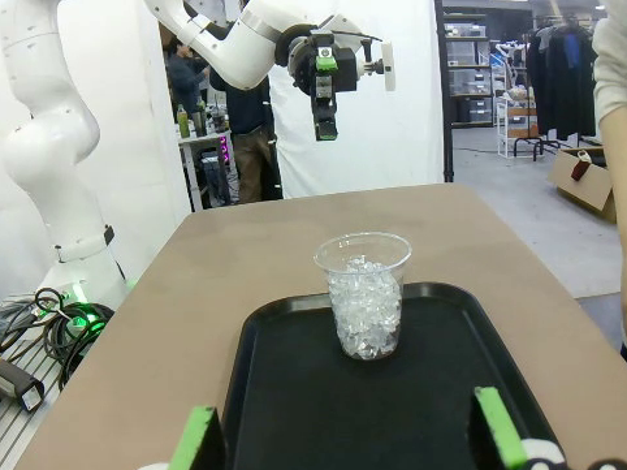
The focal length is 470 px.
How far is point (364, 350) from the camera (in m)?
0.433
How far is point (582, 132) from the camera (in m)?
3.679
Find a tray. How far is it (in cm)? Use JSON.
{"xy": [350, 460], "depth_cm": 33.0}
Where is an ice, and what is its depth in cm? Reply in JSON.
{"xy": [364, 293], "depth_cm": 40.3}
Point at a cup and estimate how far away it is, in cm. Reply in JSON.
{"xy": [362, 263], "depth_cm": 43.4}
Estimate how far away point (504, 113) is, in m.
4.457
